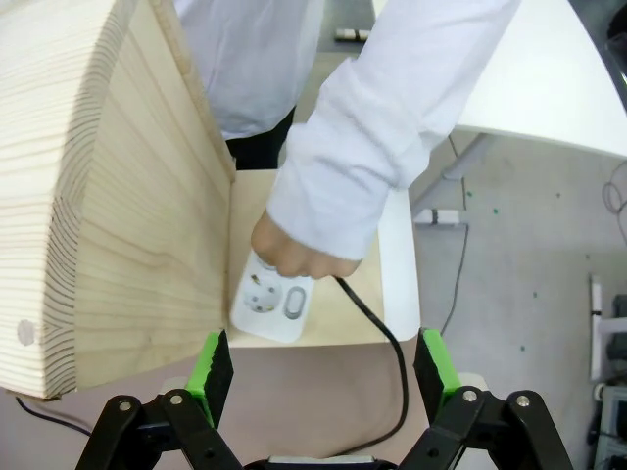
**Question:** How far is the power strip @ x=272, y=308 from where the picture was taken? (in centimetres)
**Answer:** 33.5 cm

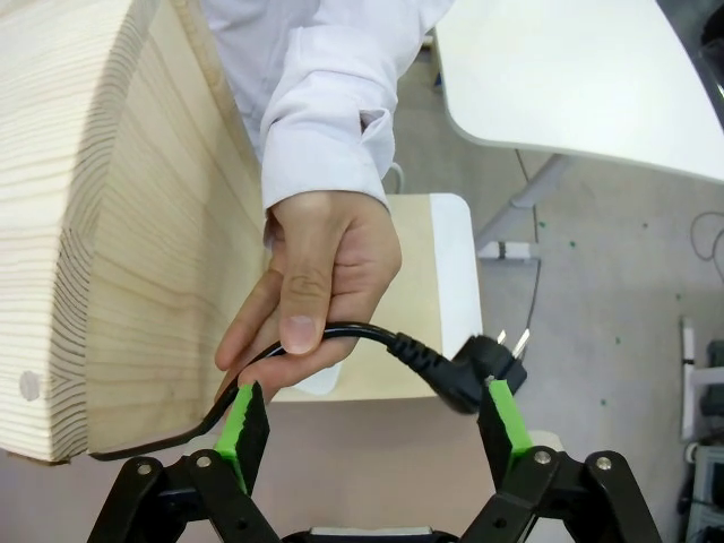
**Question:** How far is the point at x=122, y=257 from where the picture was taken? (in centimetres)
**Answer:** 12.4 cm

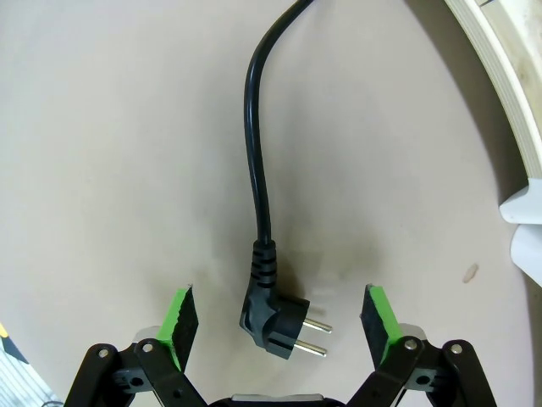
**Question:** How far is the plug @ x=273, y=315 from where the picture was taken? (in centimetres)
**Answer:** 15.6 cm

